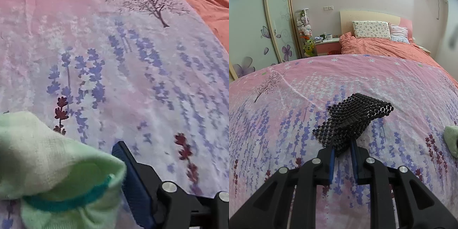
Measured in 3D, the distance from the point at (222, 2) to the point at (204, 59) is 91 cm.
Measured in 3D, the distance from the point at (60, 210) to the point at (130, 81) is 11 cm.
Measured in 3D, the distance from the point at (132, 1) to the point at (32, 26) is 13 cm.
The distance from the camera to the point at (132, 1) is 24 cm.
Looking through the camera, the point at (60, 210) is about 10 cm away.
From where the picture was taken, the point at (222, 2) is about 82 cm away.
